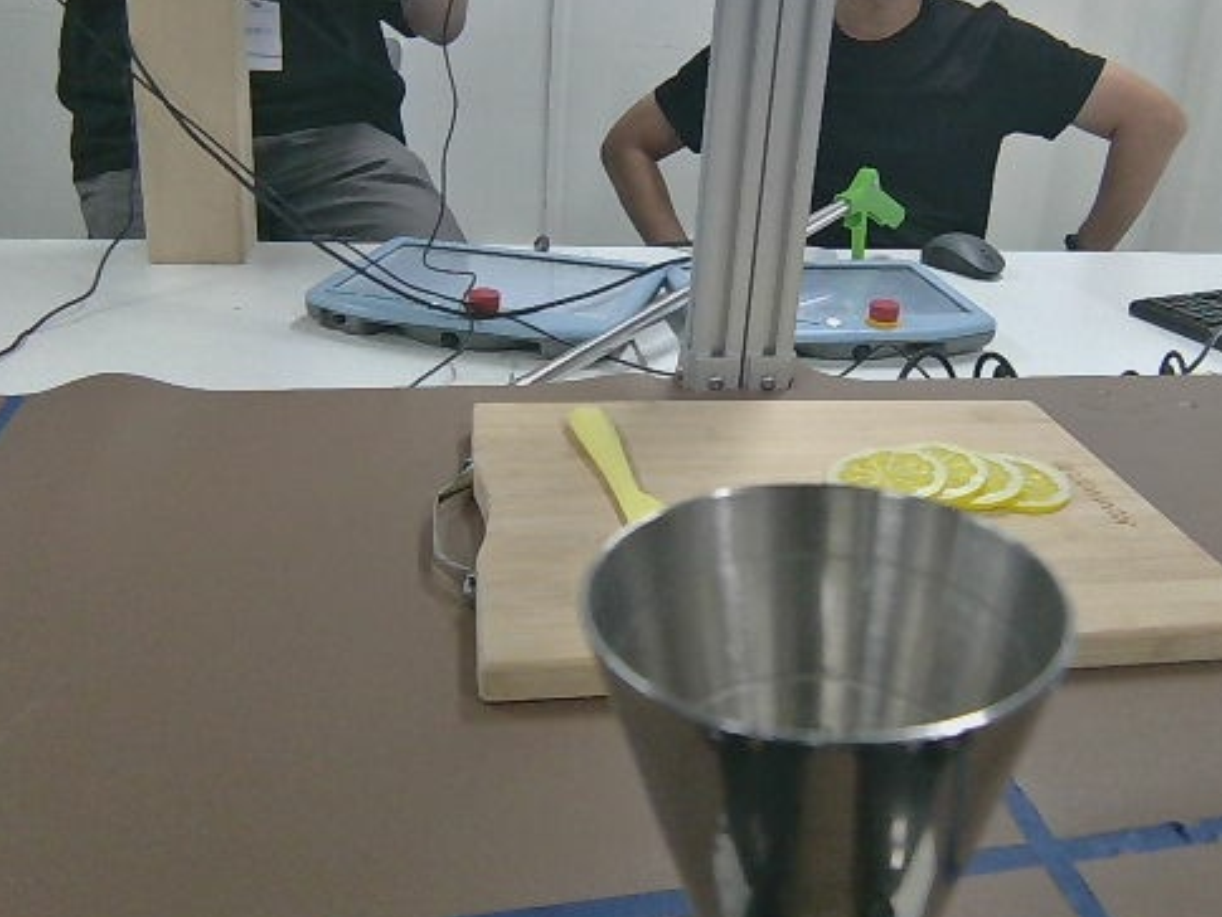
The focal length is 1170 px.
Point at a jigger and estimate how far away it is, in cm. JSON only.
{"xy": [830, 658], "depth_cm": 14.7}
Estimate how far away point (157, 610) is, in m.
0.458
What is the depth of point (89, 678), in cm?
41.7
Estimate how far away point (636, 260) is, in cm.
129.6
